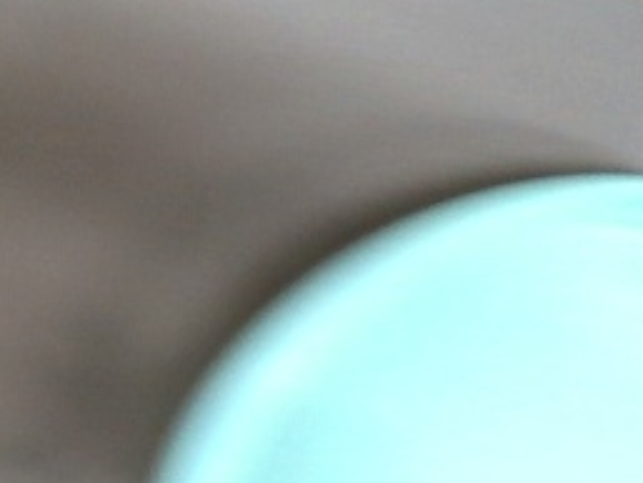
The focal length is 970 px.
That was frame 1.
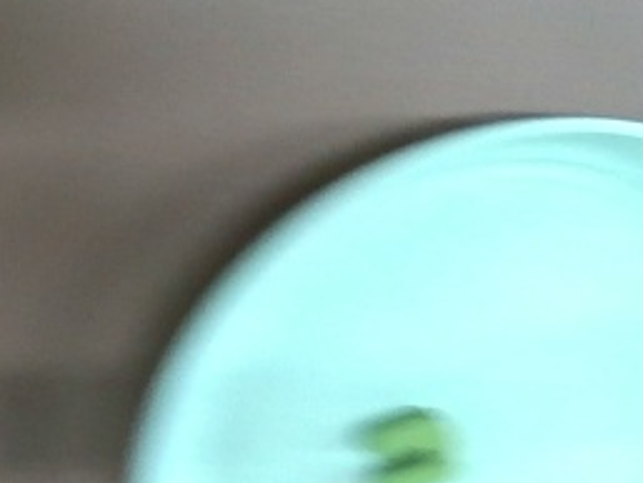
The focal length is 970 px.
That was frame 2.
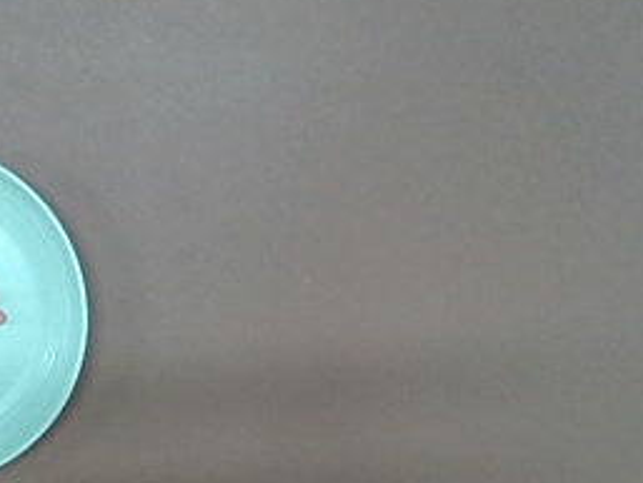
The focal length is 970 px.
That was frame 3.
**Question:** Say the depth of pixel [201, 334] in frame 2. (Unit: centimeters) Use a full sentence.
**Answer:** The z-distance from the camera to pixel [201, 334] in frame 2 is 22.7 cm.

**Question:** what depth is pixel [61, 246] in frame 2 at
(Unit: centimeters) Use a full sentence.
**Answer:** Pixel [61, 246] in frame 2 appears at a camera distance of 23.6 cm.

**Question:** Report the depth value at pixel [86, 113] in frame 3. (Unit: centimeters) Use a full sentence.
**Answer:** The distance between the lens and pixel [86, 113] in frame 3 is 54.8 cm.

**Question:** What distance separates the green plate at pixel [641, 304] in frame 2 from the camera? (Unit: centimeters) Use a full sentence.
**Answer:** The camera sees the green plate at pixel [641, 304] in frame 2 at a depth of 28.6 cm.

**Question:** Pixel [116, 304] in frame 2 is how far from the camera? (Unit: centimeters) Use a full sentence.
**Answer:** Looking through the camera, pixel [116, 304] in frame 2 is about 24.5 cm away.

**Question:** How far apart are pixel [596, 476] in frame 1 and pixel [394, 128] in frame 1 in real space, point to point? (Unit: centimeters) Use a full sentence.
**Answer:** The distance of pixel [596, 476] in frame 1 from pixel [394, 128] in frame 1 is about 10.7 cm.

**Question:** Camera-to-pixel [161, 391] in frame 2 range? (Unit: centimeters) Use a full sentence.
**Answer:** Pixel [161, 391] in frame 2 has a depth from the camera of 25.6 cm.

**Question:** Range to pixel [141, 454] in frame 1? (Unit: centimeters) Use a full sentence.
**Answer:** The estimated depth of pixel [141, 454] in frame 1 from the camera is 24.1 cm.

